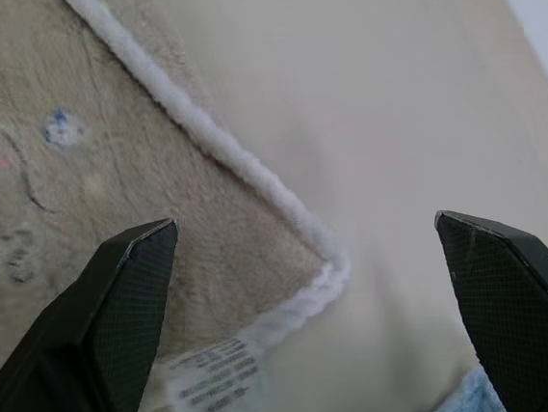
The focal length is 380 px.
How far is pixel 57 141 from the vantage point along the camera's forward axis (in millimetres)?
110

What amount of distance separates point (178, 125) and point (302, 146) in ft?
0.19

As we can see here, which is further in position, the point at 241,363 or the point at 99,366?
the point at 241,363

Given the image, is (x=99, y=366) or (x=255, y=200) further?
(x=255, y=200)

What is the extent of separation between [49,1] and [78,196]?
6.7 centimetres

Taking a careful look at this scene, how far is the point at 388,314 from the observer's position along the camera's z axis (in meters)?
0.17

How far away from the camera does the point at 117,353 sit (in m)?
0.07

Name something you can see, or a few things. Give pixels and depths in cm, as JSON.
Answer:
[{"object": "white label", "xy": [216, 375], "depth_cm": 11.0}]

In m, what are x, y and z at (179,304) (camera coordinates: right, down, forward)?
(-0.027, 0.028, 0.110)

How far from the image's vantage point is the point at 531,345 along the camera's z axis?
6.6 cm

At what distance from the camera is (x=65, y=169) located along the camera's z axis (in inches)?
4.27

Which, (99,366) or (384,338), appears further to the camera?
(384,338)

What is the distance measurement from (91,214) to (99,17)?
0.07 metres

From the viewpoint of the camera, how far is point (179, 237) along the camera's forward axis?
117 millimetres

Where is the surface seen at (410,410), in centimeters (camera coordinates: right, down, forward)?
(5.6, 8.4, 15.6)

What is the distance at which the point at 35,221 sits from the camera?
0.331 feet

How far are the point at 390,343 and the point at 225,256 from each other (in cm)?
8.6

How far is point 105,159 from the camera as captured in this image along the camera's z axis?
115 millimetres
